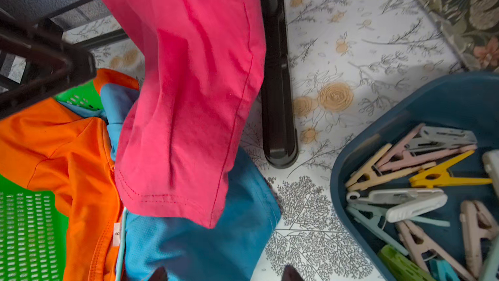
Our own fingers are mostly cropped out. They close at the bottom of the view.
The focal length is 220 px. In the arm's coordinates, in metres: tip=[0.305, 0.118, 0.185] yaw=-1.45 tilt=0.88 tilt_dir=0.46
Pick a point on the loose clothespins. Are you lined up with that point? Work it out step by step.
Loose clothespins: at (436, 189)
Where the gripper would land if lowered straight down: (282, 255)
Error right in the picture ≈ 0.149 m
Error up in the picture ≈ 0.058 m
Picture right, in the arm's axes = (cos(yaw), sin(yaw)) = (cos(-1.45), sin(-1.45)) = (0.121, -0.993)
Picture up, in the arm's axes = (-sin(yaw), cos(yaw)) = (0.993, 0.121)
Move = error right * picture right + error up * picture up = 0.149 * (0.121, -0.993) + 0.058 * (0.993, 0.121) = (0.076, -0.141) m
Target = tip + move = (0.305, 0.118) + (0.076, -0.141) = (0.381, -0.023) m
Length of the move = sqrt(0.076^2 + (-0.141)^2) = 0.160 m
Lined up (within 0.02 m)? 0.160 >= 0.02, so no
